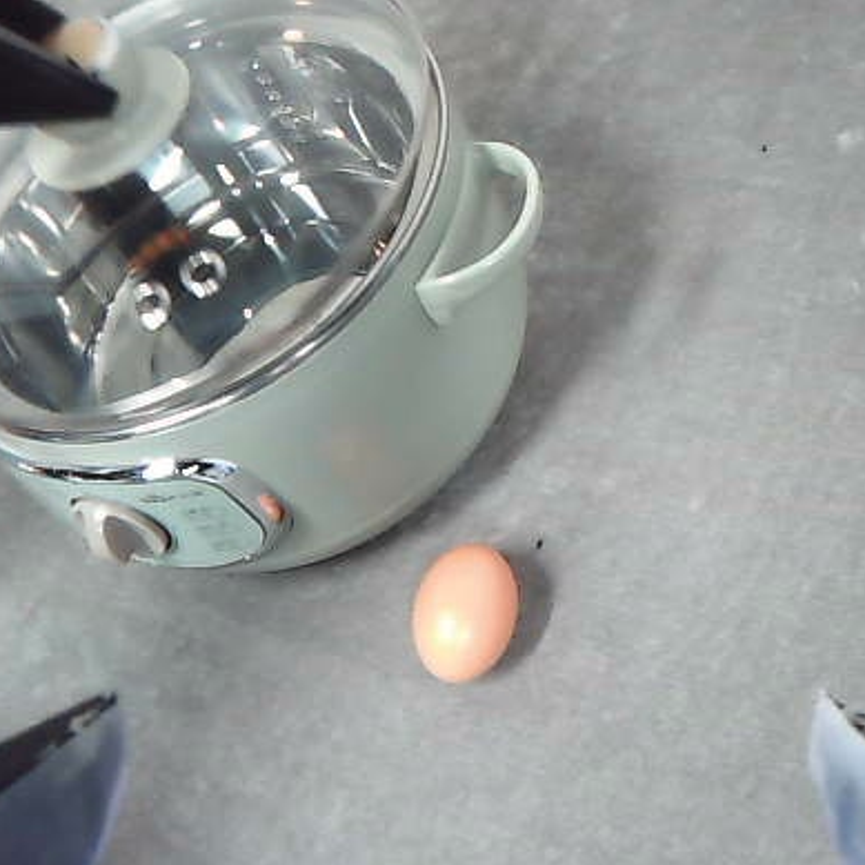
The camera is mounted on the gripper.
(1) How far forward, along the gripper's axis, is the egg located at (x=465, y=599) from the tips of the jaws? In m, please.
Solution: Around 0.246 meters forward.
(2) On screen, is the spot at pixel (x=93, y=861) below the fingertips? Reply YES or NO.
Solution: YES.
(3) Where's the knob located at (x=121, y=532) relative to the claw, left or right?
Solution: Left for the knob located at (x=121, y=532).
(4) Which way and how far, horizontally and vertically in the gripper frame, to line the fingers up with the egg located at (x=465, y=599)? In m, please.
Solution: It's 0.010 meters left and 0.098 meters down.
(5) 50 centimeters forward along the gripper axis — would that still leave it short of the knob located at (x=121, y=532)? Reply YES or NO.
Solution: NO.
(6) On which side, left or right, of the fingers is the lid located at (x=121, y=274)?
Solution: Going by the photo, left.
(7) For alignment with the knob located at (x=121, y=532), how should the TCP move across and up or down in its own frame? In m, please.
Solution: Shift 0.144 meters left and 0.071 meters down.
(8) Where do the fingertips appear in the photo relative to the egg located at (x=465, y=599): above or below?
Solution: In the photo, the fingertips are below the egg located at (x=465, y=599).
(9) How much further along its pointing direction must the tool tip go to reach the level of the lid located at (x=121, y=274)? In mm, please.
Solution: 367 millimeters ahead.
